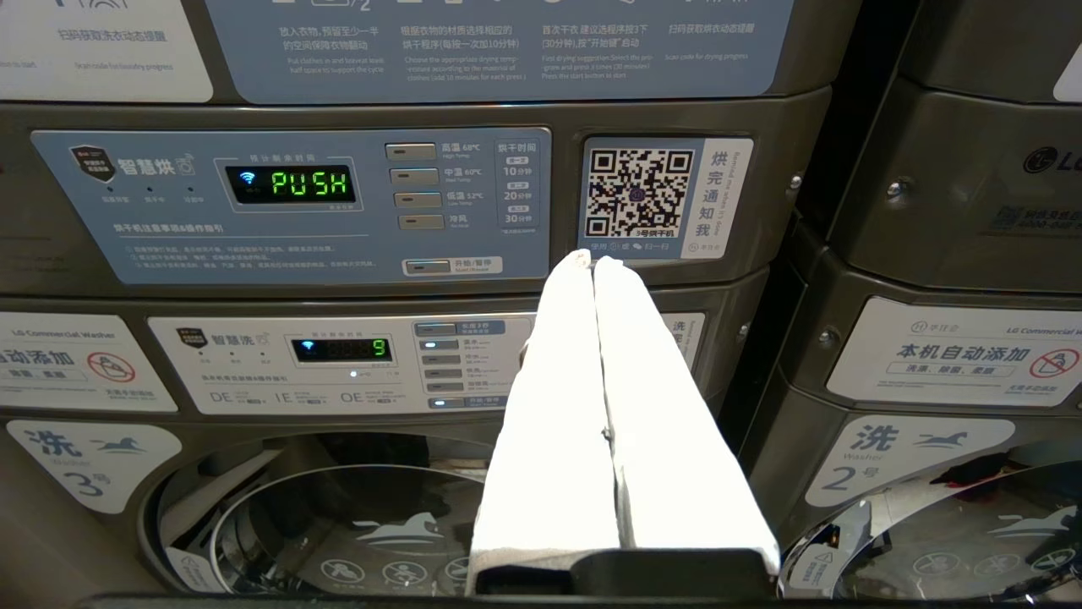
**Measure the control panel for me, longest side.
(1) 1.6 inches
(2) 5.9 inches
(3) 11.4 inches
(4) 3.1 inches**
(3) 11.4 inches

